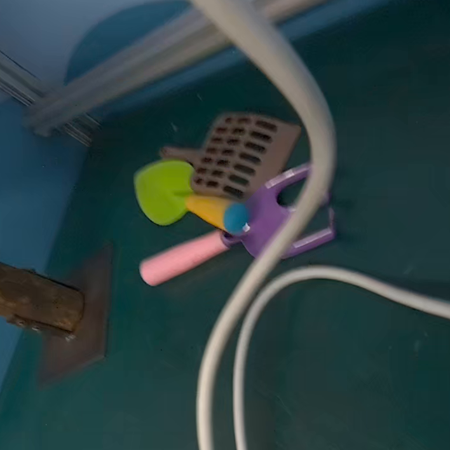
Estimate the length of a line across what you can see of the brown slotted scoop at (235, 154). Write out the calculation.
Physical span ~ 10.3 cm
Edge pixels: (192, 180), (289, 123)
Apparent span = sqrt((289 - 192)**2 + (180 - 123)**2) = 113 px
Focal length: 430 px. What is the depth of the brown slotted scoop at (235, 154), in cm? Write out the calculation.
Depth = focal length * physical span / apparent span = 430 * 10.3 / 113 = 39.2 cm
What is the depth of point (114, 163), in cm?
62.8
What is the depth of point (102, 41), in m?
0.547
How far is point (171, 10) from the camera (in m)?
0.468
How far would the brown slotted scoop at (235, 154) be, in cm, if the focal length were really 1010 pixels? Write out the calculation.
Depth = focal length * physical span / apparent span = 1010 * 10.3 / 113 = 92.1 cm
